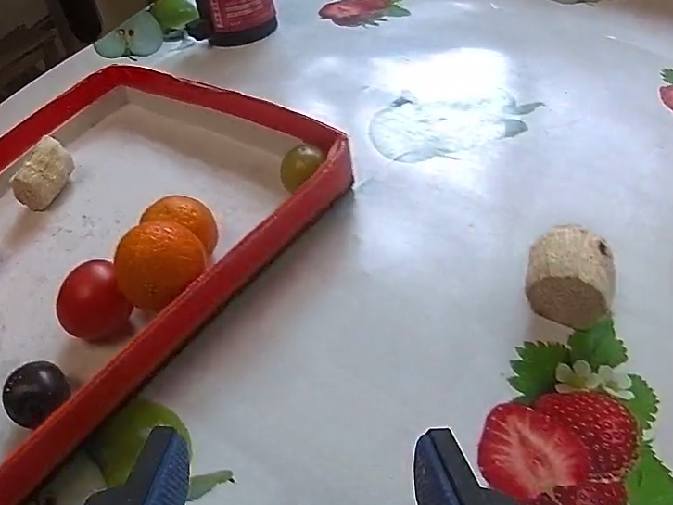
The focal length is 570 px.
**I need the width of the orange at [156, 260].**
3.5 centimetres

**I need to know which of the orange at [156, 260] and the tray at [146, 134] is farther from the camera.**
the tray

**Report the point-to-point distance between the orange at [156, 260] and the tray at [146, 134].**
16.1 centimetres

